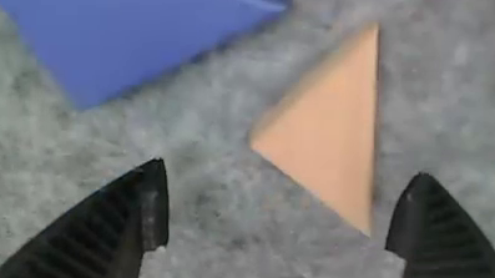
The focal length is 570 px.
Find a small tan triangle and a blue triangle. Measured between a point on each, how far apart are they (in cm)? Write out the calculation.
Small tan triangle: pixel (331, 127), depth ≈ 12.3 cm
Blue triangle: pixel (99, 23), depth ≈ 11.2 cm
Gap in the image plane ≈ 5.3 cm
Depth gap = 12.3 − 11.2 = 1.1 cm
Total distance = √(gap in the image plane² + depth gap²) = √(5.3² + 1.1²) = 5.4 cm
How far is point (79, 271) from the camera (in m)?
0.093
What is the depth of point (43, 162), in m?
0.137
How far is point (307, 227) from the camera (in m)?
0.143
